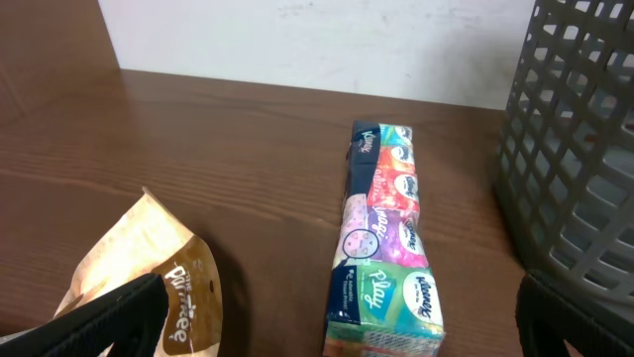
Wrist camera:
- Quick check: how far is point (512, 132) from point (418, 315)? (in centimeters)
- Around 25.0 cm.
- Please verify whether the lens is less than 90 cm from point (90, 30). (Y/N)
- Y.
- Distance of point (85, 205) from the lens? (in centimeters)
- Around 34.7 cm.
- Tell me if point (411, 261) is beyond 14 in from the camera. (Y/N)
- N.
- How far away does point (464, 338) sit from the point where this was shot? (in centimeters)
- Around 24.5 cm.
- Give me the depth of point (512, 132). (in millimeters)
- Around 346 mm.
